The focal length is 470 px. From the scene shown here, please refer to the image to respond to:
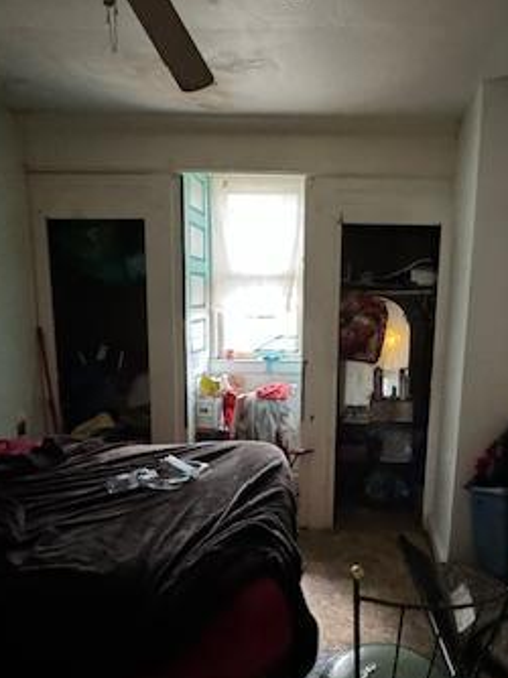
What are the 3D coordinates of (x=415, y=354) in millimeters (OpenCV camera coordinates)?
(1089, 121, 3004)

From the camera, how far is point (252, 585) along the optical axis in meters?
1.33

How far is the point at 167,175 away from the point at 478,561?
278 centimetres

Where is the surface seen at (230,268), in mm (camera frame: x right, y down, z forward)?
(-145, -536, 4057)

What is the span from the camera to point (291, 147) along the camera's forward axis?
291 cm

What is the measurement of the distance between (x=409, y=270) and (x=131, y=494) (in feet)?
6.69

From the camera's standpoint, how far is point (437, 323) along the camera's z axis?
108 inches

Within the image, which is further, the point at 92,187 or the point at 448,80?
the point at 92,187

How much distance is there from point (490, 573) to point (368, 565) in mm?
722

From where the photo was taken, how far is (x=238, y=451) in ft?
7.83

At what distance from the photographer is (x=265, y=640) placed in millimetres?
1247

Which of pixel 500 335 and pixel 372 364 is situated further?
pixel 372 364

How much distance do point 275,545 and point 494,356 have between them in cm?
144

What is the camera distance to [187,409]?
127 inches

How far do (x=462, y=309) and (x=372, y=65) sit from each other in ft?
3.90

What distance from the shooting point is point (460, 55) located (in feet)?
6.53

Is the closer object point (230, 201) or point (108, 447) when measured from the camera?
point (108, 447)

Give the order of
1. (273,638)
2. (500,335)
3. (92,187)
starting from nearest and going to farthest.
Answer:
(273,638) < (500,335) < (92,187)

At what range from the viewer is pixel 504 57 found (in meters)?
1.96

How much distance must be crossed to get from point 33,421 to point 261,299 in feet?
6.14

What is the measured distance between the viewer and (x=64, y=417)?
3420mm

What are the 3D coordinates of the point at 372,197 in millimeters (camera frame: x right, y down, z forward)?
(726, -807, 2800)

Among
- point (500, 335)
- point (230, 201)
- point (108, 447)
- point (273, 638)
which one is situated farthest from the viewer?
point (230, 201)
